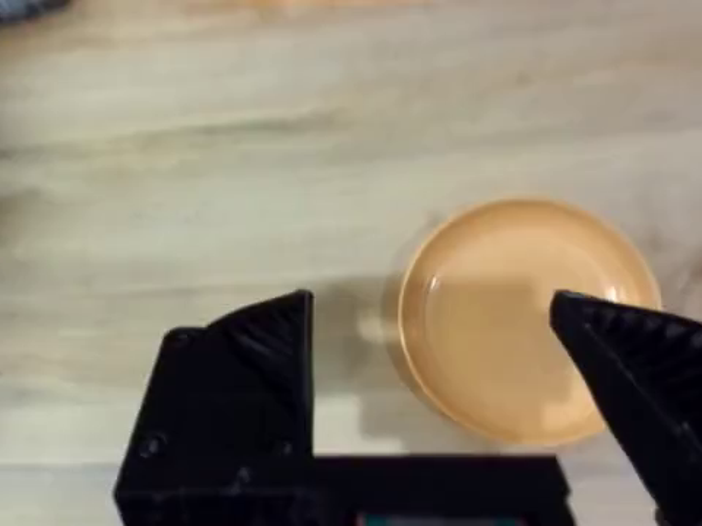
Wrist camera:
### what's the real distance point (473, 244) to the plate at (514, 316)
Around 0.061 metres.

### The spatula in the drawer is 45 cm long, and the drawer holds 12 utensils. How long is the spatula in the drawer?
45 cm

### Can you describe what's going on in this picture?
A black gripper with two ribbed fingers reaches in from the bottom of the view, above a light wood-grain surface. A round, shallow, orange-tan dish sits between and beyond the fingers, and it looks empty. Parts of some other objects are blurry at the top edge.

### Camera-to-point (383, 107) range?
Around 0.438 metres.

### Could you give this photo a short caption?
Robot gripper above a round orange dish

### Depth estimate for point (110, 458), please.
Around 0.415 metres.

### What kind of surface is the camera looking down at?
It is a pale surface with a wood-grain look.

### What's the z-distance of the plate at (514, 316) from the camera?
Around 0.406 metres.

